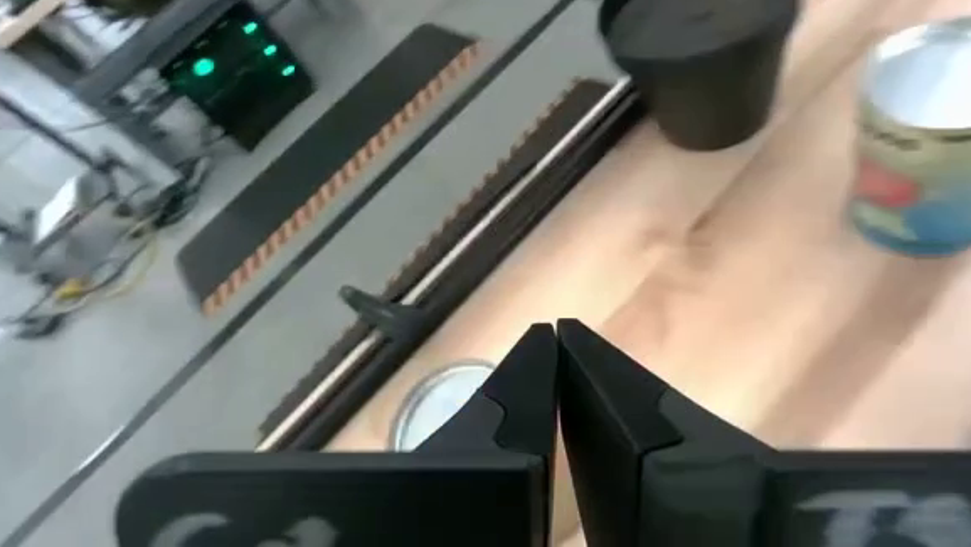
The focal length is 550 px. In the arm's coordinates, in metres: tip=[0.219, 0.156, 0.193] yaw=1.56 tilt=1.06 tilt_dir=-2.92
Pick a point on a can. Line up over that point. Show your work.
Can: at (946, 95)
Where the gripper would land: (688, 538)
Gap right in the picture ~ 0.148 m
Gap up in the picture ~ 0.141 m
Picture right, in the arm's axes = (cos(yaw), sin(yaw)) = (cos(1.56), sin(1.56)) = (0.011, 1.000)
Picture up, in the arm's axes = (-sin(yaw), cos(yaw)) = (-1.000, 0.011)
Move = gap right * picture right + gap up * picture up = 0.148 * (0.011, 1.000) + 0.141 * (-1.000, 0.011) = (-0.139, 0.150) m
New position = tip + move = (0.219, 0.156) + (-0.139, 0.150) = (0.080, 0.306) m
Distance to move = sqrt((-0.139)**2 + 0.150**2) = 0.205 m
Lined up already (within 0.02 m)? 0.205 >= 0.02, so no
